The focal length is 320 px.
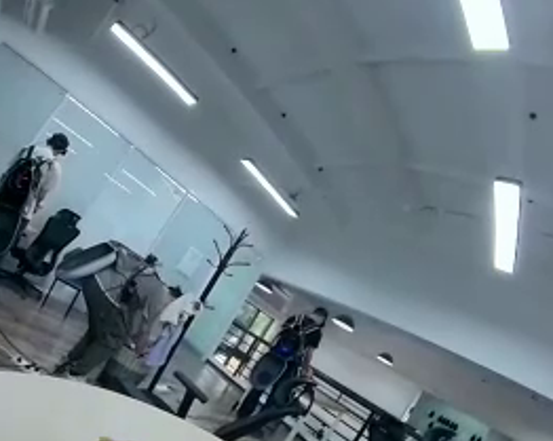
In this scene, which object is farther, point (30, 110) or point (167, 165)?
point (167, 165)

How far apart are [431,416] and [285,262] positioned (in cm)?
373.8

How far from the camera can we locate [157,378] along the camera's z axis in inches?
88.69

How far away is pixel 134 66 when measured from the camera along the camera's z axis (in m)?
4.353

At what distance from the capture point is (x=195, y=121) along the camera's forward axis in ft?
16.602

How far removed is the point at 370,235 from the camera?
209.53 inches

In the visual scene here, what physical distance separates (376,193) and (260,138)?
1.880 metres

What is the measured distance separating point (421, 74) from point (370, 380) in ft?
14.084

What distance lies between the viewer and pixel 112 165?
4312 mm

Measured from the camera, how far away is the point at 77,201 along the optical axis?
399.2 centimetres

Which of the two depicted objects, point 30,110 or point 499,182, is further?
point 30,110

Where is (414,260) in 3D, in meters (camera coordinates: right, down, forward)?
(2.082, 0.518, 4.620)

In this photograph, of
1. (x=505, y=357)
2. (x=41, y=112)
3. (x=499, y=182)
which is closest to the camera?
(x=499, y=182)

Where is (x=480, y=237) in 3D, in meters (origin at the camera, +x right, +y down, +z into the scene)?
(2.671, 0.073, 3.883)

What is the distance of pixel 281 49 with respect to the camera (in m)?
3.618

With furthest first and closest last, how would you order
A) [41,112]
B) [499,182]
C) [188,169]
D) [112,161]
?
[188,169], [112,161], [41,112], [499,182]

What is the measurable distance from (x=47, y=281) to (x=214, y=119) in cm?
340.0

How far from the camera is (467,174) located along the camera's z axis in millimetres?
3353

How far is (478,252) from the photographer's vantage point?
4.076m

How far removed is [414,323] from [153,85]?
498.0 centimetres

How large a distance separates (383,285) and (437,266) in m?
0.865

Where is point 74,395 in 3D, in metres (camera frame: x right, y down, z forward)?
(-0.460, 0.354, 0.564)

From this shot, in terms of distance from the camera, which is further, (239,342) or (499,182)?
(239,342)
